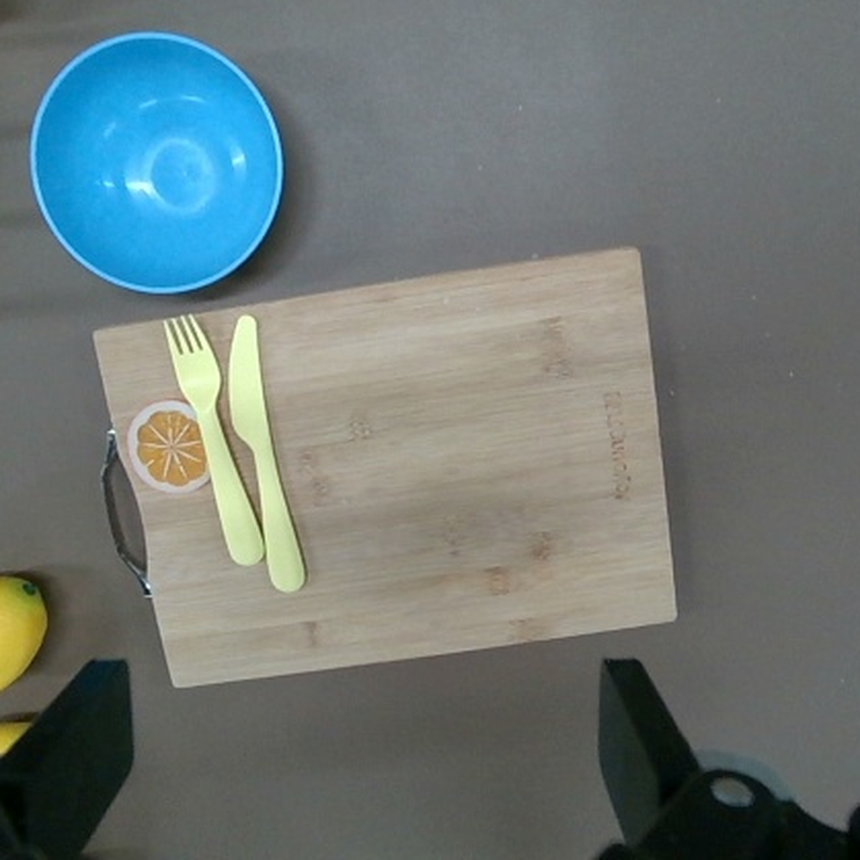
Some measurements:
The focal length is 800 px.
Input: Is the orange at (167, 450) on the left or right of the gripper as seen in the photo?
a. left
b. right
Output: a
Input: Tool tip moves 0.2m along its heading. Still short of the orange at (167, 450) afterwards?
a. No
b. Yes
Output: b
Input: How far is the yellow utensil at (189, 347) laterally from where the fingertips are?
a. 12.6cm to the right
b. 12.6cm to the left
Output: b
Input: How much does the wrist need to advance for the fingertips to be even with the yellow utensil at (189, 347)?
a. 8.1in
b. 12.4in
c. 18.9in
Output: b
